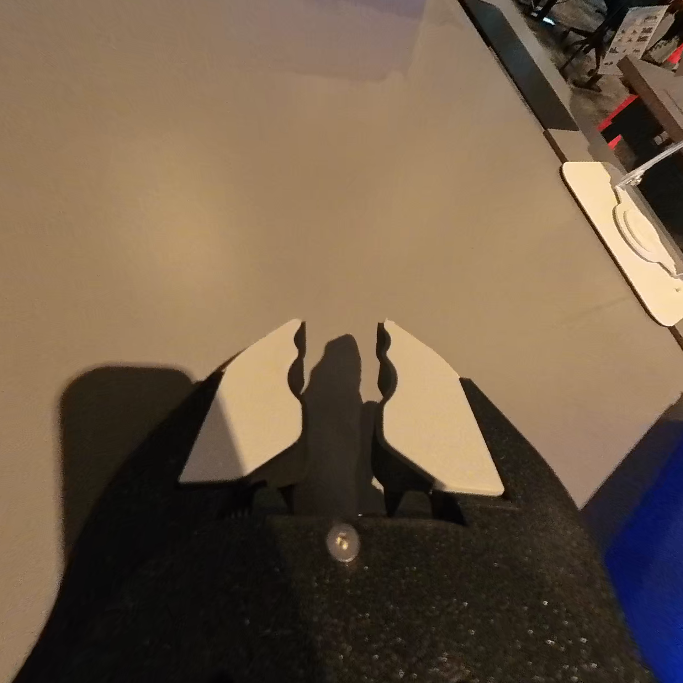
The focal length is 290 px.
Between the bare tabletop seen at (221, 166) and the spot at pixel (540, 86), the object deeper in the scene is the spot at pixel (540, 86).
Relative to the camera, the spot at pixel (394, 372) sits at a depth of 0.092 m.
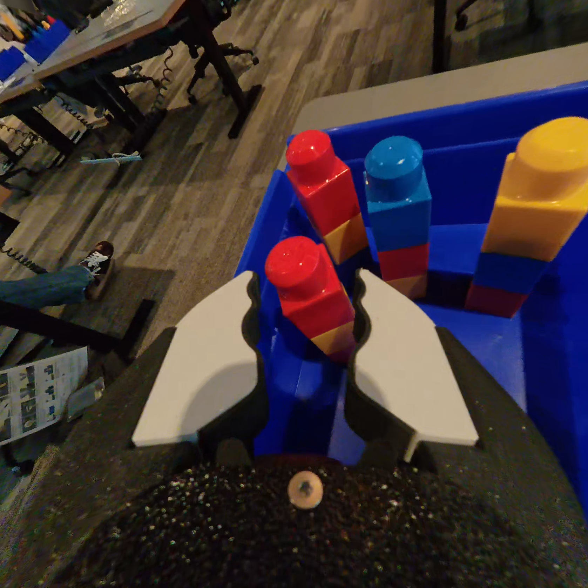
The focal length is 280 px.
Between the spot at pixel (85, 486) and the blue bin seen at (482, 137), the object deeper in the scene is the blue bin seen at (482, 137).
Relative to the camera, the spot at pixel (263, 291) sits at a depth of 0.196 m.
